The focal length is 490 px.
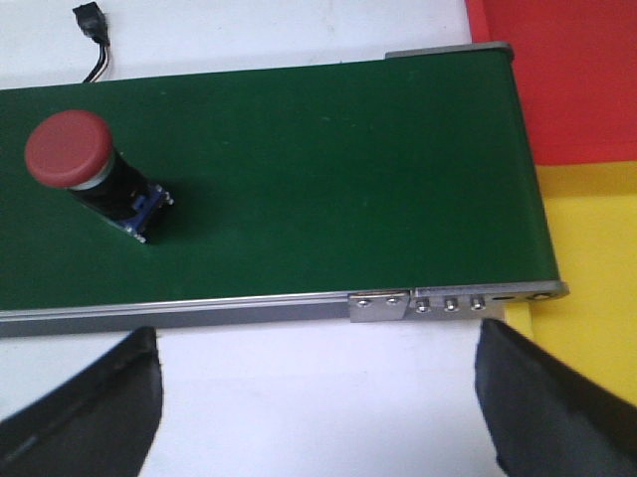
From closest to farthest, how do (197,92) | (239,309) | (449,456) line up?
(239,309), (449,456), (197,92)

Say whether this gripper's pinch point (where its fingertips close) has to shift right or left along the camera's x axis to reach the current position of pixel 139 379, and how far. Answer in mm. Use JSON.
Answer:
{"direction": "left", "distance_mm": 38}

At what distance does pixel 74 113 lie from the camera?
20.9cm

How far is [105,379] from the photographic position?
0.09 meters

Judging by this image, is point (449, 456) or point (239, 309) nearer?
point (239, 309)

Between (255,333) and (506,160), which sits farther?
(255,333)

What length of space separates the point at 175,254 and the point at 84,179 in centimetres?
7.8

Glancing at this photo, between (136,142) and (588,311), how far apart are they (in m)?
0.30

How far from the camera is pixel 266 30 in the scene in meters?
0.41

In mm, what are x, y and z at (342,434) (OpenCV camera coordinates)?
(17, 125, 297)

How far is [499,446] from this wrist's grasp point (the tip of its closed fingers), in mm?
40

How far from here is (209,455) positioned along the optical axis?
29.9cm

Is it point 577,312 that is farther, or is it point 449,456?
point 577,312

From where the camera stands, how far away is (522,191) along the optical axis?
0.888ft

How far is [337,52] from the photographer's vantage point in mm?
400

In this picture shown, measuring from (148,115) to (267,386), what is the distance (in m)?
0.18

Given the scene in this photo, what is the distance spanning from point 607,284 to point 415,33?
0.24 meters

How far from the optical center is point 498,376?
103 mm

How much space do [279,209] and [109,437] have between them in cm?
19.7

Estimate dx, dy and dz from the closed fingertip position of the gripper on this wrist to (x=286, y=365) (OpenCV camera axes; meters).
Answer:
(-0.021, 0.057, 0.198)

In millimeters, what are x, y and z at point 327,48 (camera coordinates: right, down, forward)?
(11, -146, 402)

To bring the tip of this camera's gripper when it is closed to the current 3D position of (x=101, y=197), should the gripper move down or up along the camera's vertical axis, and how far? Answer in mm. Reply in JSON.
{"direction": "up", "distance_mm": 46}

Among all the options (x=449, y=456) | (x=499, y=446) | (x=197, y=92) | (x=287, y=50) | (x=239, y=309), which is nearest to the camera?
(x=499, y=446)

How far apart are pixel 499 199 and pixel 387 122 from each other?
0.08 metres

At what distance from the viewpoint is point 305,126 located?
296 mm

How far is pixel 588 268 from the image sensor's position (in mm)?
319

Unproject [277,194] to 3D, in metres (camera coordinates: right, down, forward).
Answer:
(-0.022, -0.019, 0.281)
